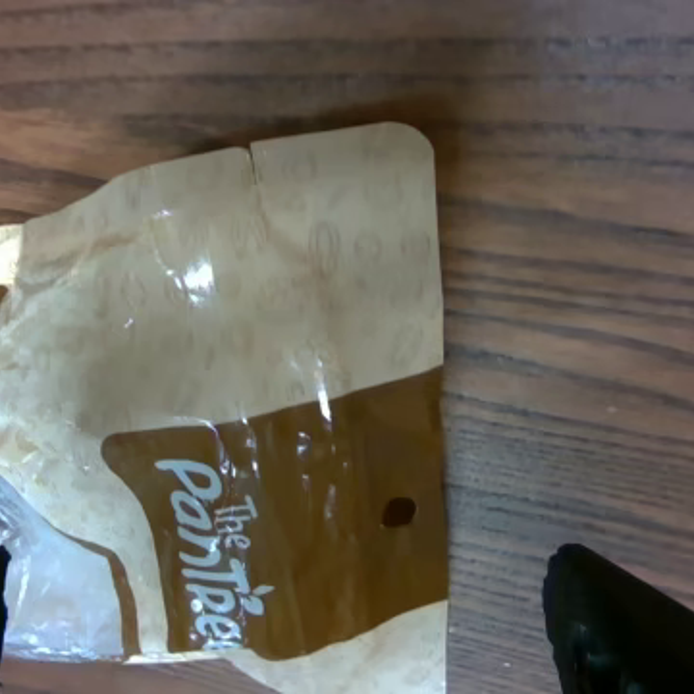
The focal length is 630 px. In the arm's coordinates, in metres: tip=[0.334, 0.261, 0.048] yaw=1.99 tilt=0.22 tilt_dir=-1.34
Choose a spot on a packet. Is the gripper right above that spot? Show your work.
Packet: pixel (205, 421)
Going straight down, the gripper lands at: (319, 483)
Gap right in the image ~ -0.021 m
Gap up in the image ~ 0.013 m
Image right, in the arm's axes = (cos(yaw), sin(yaw)) = (cos(1.99), sin(1.99)) = (-0.407, 0.913)
Image up, in the arm's axes = (-sin(yaw), cos(yaw)) = (-0.913, -0.407)
Move = gap right * image right + gap up * image up = -0.021 * (-0.407, 0.913) + 0.013 * (-0.913, -0.407) = (-0.003, -0.024) m
Target = tip + move = (0.334, 0.261) + (-0.003, -0.024) = (0.331, 0.237) m
Length of the move = sqrt((-0.003)**2 + (-0.024)**2) = 0.024 m
Lined up (within 0.02 m)? 0.024 >= 0.02, so no
